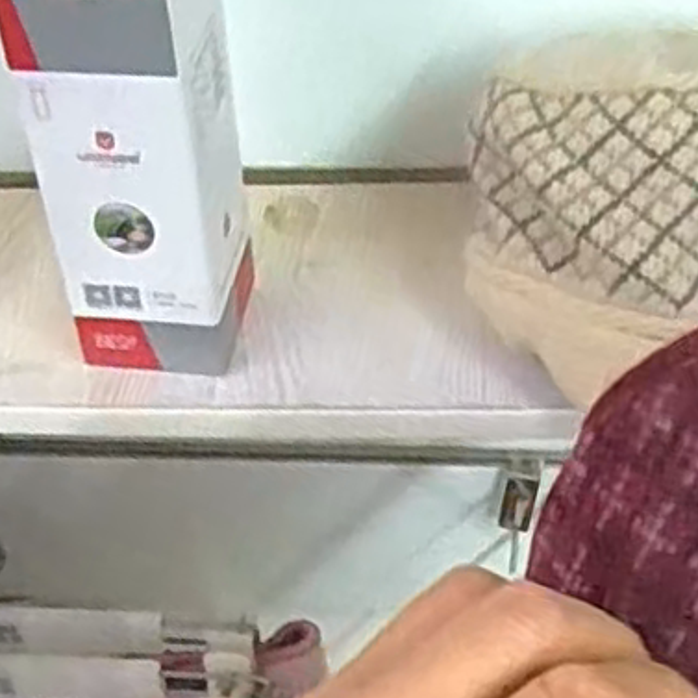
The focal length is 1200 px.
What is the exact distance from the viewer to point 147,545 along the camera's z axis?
1054mm

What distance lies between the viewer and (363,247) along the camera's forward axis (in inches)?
26.70

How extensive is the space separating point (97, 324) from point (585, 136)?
25.1 cm

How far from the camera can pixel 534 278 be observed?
570mm

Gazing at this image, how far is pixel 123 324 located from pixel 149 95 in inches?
5.36

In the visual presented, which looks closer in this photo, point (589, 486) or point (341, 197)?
point (589, 486)

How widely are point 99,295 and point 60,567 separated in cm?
53.1

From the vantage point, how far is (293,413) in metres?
0.591

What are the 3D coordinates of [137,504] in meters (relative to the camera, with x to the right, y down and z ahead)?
(-0.185, 0.136, 1.035)

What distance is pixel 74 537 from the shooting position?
103.5cm

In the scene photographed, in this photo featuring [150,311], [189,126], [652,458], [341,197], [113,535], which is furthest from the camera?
[113,535]

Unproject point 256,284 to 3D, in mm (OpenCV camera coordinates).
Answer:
(-51, -36, 657)

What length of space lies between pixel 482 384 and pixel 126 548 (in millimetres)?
551

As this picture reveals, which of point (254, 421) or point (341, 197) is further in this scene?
point (341, 197)

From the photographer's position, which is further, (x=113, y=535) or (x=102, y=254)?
(x=113, y=535)

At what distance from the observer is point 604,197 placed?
0.535m

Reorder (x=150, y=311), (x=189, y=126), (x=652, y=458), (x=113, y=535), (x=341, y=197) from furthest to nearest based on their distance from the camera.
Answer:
(x=113, y=535) → (x=341, y=197) → (x=150, y=311) → (x=189, y=126) → (x=652, y=458)

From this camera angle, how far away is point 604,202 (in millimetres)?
536

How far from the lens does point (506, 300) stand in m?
0.577

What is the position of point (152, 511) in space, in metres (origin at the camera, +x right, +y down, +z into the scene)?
(-0.172, 0.143, 1.039)

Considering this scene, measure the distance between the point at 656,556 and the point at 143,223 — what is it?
318mm

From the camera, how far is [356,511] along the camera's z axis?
3.240 ft

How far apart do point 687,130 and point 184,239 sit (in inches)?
8.88
